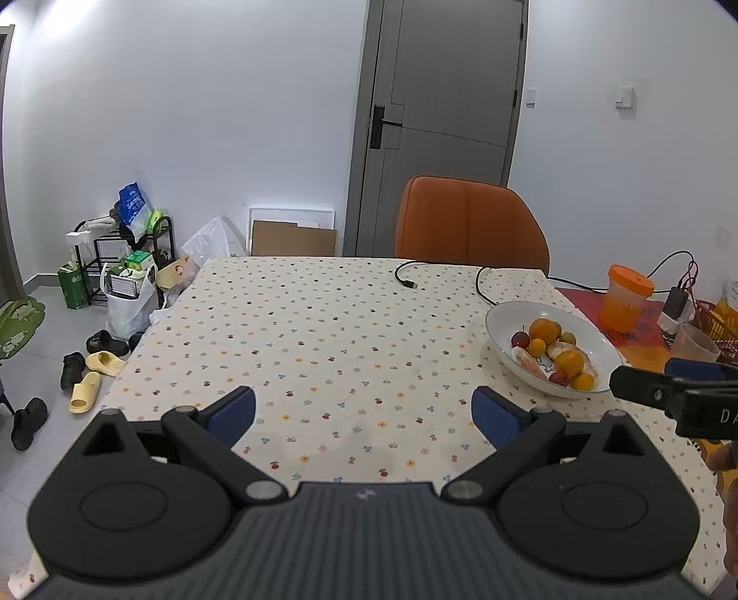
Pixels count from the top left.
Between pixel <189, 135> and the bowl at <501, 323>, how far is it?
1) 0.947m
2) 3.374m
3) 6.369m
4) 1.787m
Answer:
4)
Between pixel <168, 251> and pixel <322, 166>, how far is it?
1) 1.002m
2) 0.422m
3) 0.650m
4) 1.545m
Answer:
1)
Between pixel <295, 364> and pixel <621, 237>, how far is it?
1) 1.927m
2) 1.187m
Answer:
2)
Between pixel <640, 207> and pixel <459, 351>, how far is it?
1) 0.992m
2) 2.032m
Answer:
1)
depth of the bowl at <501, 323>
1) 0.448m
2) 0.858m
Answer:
1)
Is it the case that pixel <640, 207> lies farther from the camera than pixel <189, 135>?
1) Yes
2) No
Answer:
2)
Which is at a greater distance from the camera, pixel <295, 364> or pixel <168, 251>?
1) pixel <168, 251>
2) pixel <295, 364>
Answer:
1)
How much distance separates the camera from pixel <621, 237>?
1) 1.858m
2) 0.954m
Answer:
2)
